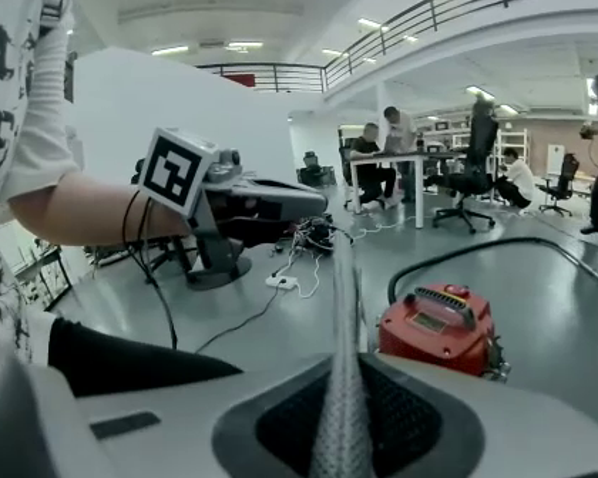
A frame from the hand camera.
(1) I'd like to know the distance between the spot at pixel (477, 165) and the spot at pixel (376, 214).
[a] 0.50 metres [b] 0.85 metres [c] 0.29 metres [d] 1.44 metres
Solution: d
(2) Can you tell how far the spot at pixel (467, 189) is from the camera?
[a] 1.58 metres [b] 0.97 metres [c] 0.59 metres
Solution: a
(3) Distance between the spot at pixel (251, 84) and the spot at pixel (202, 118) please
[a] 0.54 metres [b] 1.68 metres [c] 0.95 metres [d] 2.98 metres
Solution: d
